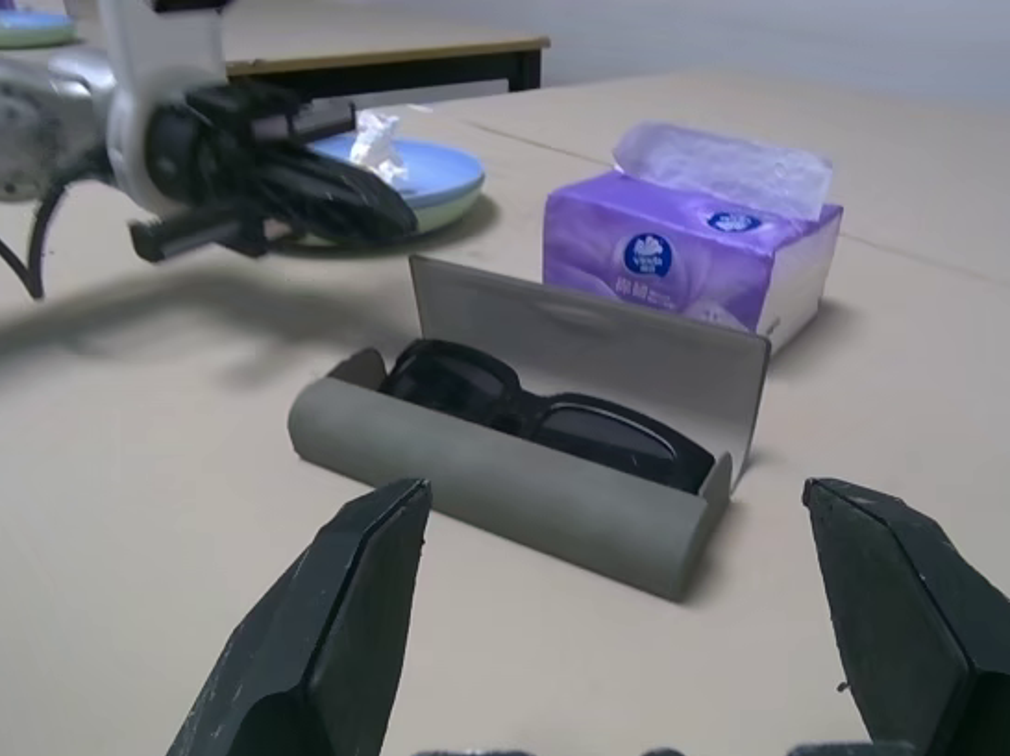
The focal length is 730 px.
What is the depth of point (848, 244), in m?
0.50
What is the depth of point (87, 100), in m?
0.31
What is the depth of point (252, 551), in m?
0.23
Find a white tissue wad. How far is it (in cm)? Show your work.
Pixel: (739, 170)
Opposite edges: (618, 144), (827, 191)
Apparent span = √((827 − 618)² + (191 − 144)²) = 214 px
Physical span ≈ 10.7 cm
Distance from the camera = focal length × physical span ÷ apparent span = 730 × 10.7 ÷ 214 = 36.5 cm
